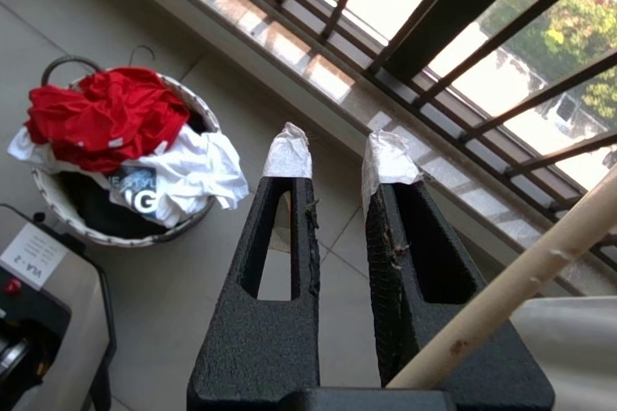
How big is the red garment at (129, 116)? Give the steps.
Actual size ≈ 29.2 cm
Edges: (33, 140), (183, 103)
Apparent size = sqrt((183 - 33)^2 + (140 - 103)^2) = 154 px
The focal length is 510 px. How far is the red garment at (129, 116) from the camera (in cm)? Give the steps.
Distance from the camera = focal length * actual size / apparent size = 510 * 29.2 / 154 = 96.7 cm
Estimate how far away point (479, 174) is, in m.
1.15
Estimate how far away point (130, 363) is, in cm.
127.0
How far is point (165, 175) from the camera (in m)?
0.99
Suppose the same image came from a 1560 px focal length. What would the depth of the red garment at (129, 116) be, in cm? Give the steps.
Distance from the camera = focal length * actual size / apparent size = 1560 * 29.2 / 154 = 295.8 cm
